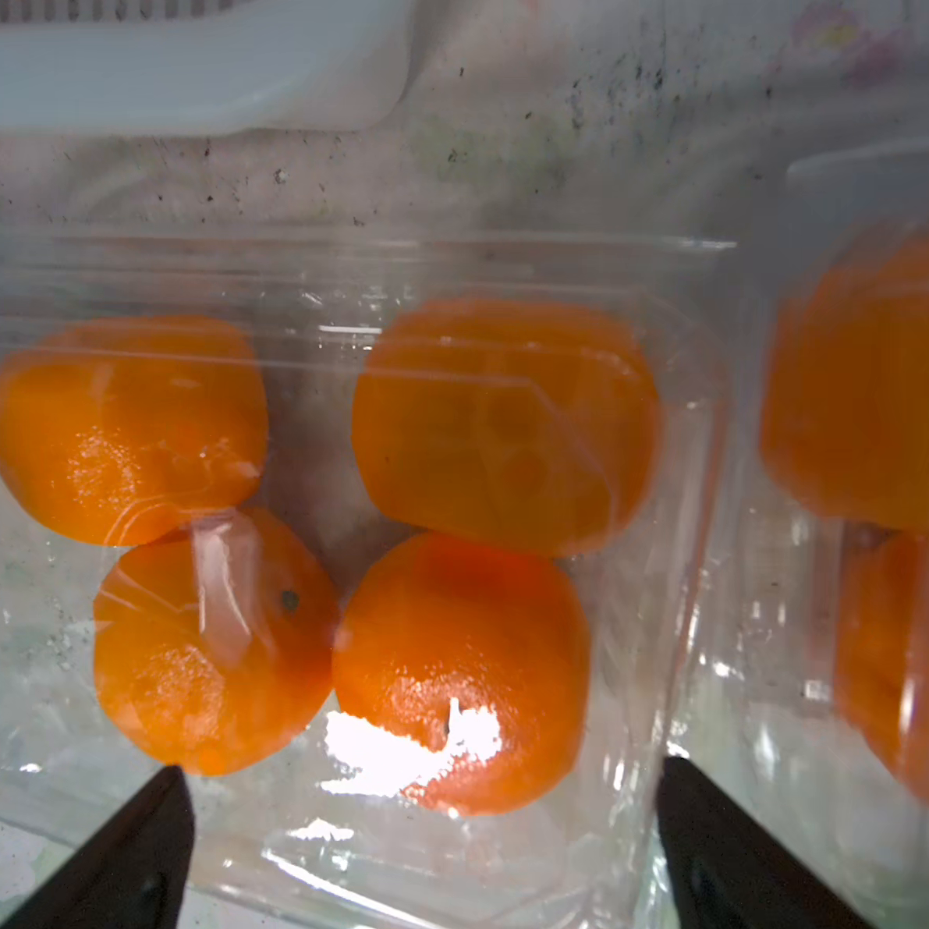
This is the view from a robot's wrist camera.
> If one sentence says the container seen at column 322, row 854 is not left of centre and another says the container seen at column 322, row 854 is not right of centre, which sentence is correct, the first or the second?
the second
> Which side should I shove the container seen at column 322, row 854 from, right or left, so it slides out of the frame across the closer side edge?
right
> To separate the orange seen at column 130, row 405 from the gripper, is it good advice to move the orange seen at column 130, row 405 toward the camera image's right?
no
